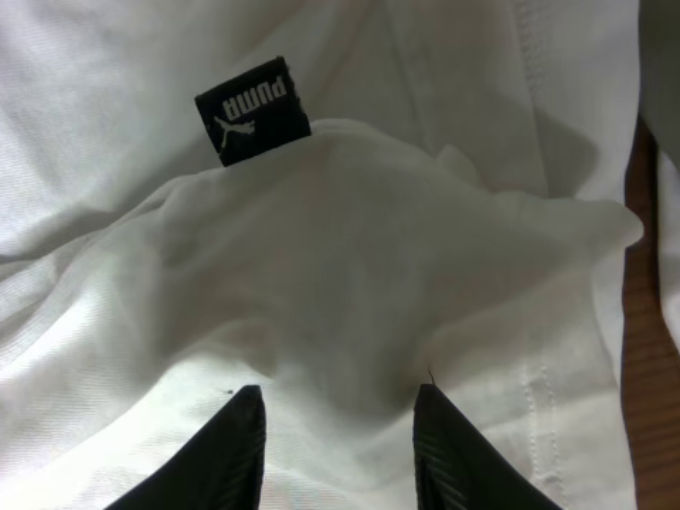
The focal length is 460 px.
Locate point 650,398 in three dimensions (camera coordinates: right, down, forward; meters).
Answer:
(0.090, 0.041, 0.131)

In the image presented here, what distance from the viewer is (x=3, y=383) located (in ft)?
0.383

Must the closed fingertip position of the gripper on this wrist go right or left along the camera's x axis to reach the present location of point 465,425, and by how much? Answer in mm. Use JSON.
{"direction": "right", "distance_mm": 21}

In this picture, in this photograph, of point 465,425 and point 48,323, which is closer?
point 465,425

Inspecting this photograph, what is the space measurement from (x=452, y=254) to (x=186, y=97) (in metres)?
0.070

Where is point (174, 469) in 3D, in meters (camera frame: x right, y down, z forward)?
(-0.022, 0.029, 0.061)

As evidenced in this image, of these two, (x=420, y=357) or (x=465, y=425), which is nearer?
(x=465, y=425)

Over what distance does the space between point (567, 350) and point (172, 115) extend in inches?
4.36

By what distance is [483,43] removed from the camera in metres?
0.103

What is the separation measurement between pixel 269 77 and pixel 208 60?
21 mm

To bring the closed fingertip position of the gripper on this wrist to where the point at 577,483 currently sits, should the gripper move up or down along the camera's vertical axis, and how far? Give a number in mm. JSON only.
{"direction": "down", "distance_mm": 31}

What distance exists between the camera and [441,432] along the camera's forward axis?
73 millimetres

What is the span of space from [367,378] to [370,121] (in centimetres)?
6.3

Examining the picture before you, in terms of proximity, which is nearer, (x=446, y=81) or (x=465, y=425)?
(x=465, y=425)

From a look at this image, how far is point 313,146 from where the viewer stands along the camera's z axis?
0.101 metres

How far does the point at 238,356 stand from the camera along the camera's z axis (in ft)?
0.373

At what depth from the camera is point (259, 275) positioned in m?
0.109

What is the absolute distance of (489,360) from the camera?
116 millimetres

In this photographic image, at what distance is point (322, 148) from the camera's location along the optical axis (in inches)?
3.99

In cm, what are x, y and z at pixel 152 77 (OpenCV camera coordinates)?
(-4.2, -4.0, 10.2)

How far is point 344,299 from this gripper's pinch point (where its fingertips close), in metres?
0.028

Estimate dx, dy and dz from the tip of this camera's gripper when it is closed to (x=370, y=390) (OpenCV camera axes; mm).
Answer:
(8, 0, 23)

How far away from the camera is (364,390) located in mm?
118

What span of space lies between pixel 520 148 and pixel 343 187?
4.3 centimetres

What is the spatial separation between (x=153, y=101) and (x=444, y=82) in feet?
0.216
